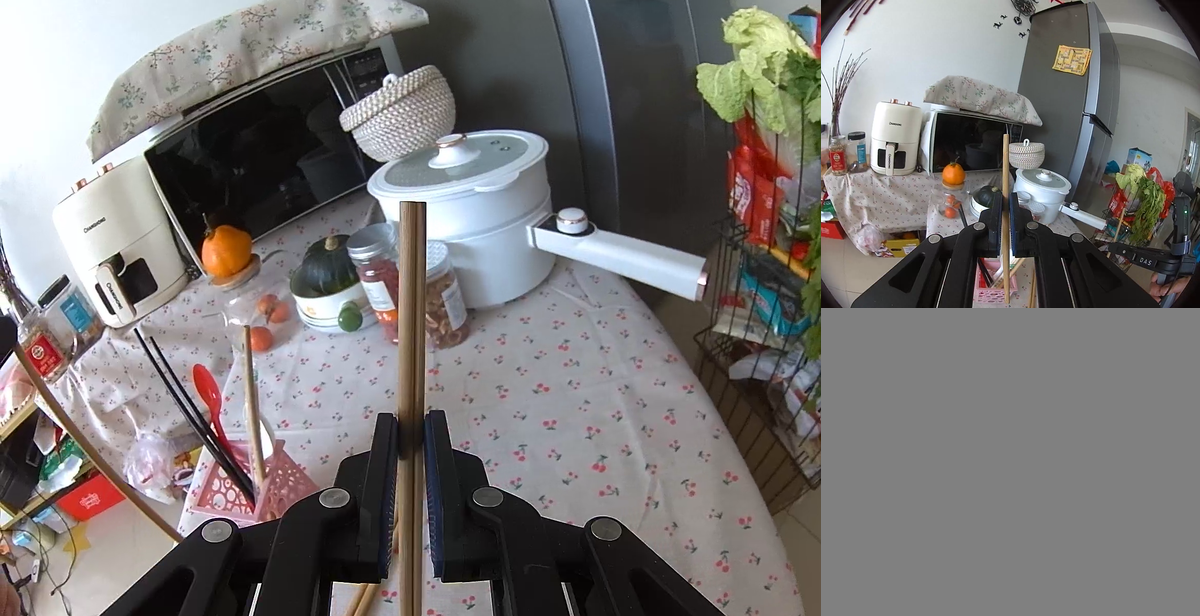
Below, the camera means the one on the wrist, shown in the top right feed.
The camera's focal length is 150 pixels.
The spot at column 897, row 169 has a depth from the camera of 0.471 m.
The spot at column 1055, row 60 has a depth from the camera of 0.746 m.
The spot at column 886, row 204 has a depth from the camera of 0.432 m.
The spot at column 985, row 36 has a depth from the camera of 0.738 m.
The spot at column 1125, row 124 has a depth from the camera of 2.159 m.
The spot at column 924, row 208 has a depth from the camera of 0.571 m.
